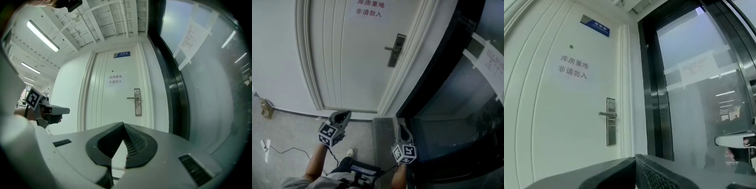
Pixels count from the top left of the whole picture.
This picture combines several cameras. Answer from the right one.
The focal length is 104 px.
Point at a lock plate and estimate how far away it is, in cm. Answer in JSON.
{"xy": [610, 122], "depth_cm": 70.6}
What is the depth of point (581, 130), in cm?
56.4
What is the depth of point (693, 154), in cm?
73.4
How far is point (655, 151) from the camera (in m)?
0.840
